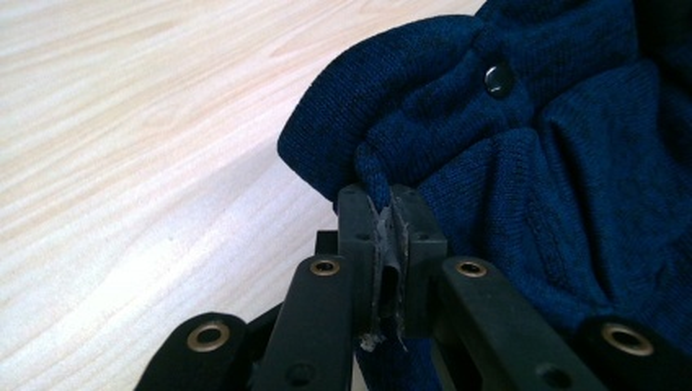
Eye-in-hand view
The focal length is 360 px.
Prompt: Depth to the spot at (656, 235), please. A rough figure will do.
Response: 0.15 m

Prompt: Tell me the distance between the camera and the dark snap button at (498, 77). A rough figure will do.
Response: 0.11 m

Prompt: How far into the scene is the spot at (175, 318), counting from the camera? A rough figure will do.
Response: 0.16 m

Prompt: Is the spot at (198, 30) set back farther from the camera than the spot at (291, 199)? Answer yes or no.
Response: yes

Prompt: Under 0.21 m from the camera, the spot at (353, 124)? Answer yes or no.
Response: yes

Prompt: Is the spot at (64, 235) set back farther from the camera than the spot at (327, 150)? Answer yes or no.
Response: yes

